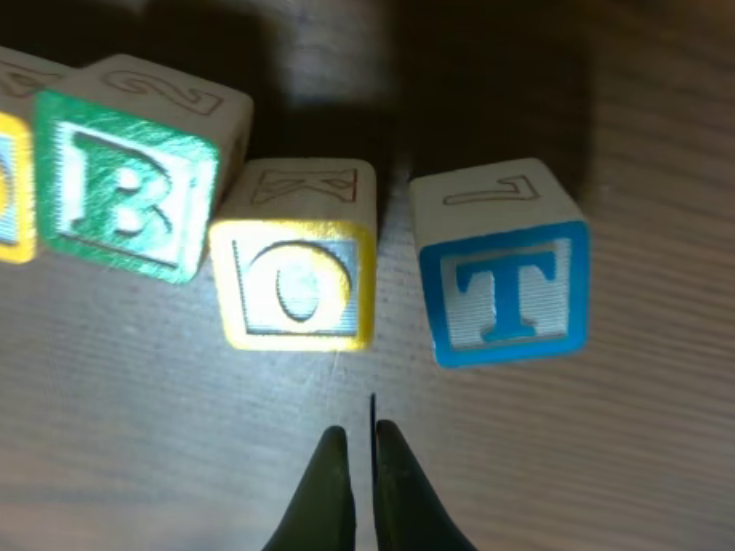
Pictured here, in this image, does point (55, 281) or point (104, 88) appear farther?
point (55, 281)

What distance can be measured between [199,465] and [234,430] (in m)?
0.02

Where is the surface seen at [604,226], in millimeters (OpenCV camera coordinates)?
(57, -12, 127)

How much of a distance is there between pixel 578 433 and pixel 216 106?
14.2cm

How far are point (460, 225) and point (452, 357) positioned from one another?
29 mm

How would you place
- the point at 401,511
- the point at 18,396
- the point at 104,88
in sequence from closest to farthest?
the point at 401,511
the point at 104,88
the point at 18,396

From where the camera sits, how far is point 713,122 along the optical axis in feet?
0.37

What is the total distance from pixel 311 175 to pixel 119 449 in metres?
0.12

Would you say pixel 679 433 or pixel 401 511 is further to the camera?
pixel 679 433

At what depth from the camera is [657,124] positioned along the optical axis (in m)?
0.11

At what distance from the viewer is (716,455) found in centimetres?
17.0

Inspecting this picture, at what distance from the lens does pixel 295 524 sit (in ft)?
0.20

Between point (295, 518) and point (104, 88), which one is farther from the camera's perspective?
point (104, 88)

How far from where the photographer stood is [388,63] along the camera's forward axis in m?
0.11

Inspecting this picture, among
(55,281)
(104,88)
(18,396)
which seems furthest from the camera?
(18,396)

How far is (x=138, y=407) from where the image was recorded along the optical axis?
16.1 centimetres

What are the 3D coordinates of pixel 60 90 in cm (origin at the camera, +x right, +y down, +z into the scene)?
(-5.0, -3.0, 8.2)

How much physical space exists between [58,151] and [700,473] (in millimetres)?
205

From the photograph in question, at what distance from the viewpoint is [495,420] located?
162mm

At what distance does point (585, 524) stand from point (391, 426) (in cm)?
14.1

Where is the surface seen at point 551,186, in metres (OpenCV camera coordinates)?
(0.036, -0.018, 0.104)

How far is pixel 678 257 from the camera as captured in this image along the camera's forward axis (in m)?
0.13

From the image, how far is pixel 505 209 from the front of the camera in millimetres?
99
